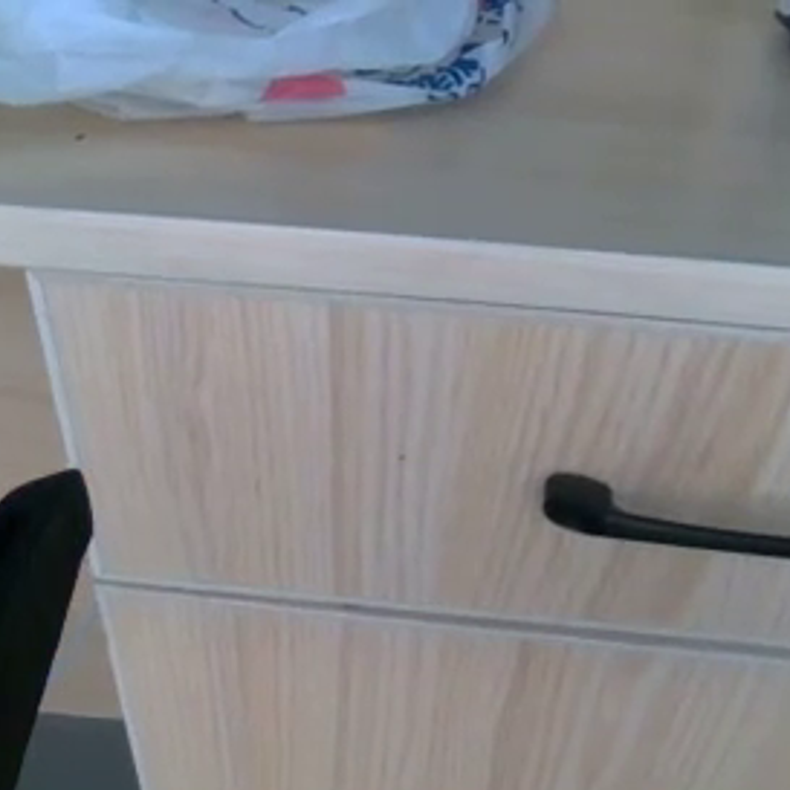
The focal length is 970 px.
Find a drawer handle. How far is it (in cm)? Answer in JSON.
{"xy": [577, 496], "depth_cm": 30.7}
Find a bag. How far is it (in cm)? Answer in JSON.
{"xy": [146, 59], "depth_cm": 27.0}
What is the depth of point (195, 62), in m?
0.27
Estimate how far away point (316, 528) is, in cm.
33.9
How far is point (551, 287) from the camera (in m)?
0.27
